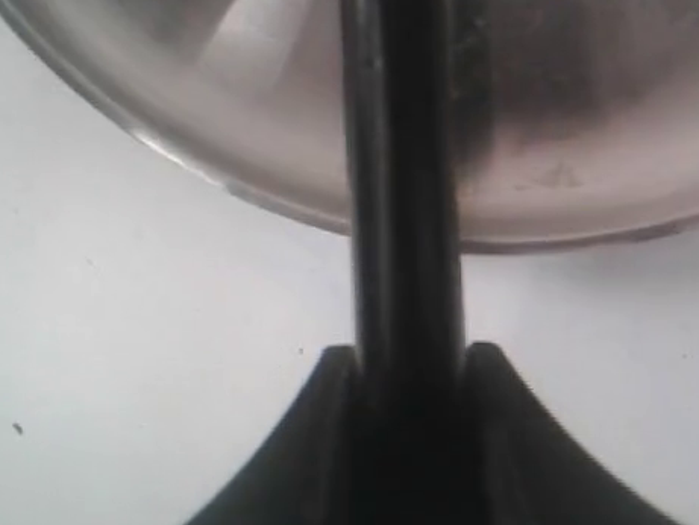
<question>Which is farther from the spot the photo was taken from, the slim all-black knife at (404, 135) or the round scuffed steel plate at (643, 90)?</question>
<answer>The round scuffed steel plate</answer>
